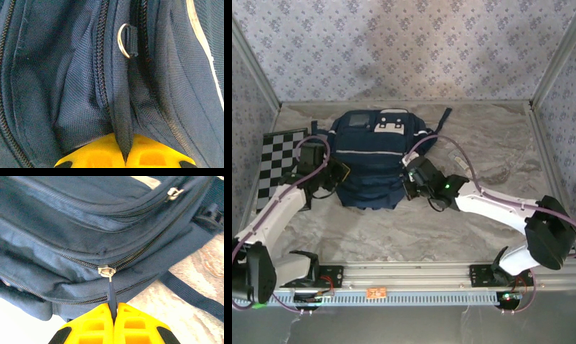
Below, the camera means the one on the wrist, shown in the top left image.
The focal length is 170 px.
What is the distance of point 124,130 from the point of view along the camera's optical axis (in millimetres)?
77

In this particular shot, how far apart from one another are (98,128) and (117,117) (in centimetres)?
2.1

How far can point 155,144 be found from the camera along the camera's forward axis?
0.07 meters

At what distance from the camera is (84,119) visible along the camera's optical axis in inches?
3.55

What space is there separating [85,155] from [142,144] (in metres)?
0.03

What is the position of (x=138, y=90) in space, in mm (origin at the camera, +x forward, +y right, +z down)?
(88, 14, 3)

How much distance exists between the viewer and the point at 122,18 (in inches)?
2.73

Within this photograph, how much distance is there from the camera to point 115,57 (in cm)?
7.1

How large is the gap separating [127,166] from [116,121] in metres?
0.02

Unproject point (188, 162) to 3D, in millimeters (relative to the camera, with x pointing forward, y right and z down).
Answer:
(61, 28, 29)

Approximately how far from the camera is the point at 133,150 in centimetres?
7.1

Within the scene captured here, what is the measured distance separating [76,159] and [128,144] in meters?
0.02

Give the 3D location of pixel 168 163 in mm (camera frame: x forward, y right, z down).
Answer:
(61, 21, 29)

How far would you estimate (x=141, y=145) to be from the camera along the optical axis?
0.07 metres

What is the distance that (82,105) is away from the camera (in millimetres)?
87

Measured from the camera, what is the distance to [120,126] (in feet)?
0.25
